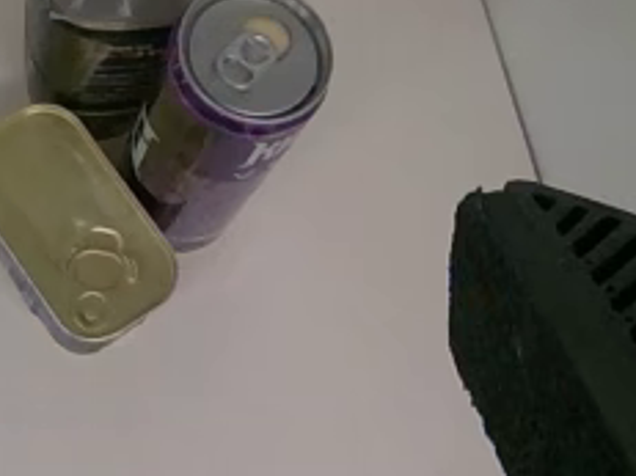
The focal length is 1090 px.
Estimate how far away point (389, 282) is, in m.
0.509
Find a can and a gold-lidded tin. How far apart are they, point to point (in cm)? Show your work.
Can: at (249, 67), depth ≈ 36.6 cm
Gold-lidded tin: at (89, 260), depth ≈ 43.9 cm
Gap across the image ≈ 9.3 cm
Depth gap = 43.9 - 36.6 = 7.3 cm
Straight-line distance = √(gap across the image² + depth gap²) = √(9.3² + 7.3²) = 11.8 cm
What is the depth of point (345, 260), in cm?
50.9
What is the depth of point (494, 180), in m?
0.539
